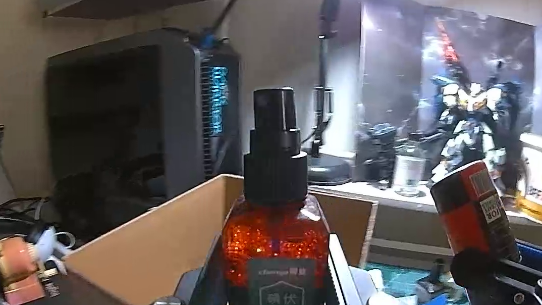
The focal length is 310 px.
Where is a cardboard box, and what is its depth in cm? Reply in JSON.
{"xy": [140, 261], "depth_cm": 36.0}
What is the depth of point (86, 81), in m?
0.57
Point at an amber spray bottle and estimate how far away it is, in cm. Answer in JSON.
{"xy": [277, 232], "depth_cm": 9.6}
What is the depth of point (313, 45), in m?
0.66
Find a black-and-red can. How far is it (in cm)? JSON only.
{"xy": [470, 209], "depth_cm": 12.4}
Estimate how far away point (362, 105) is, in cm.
55.2
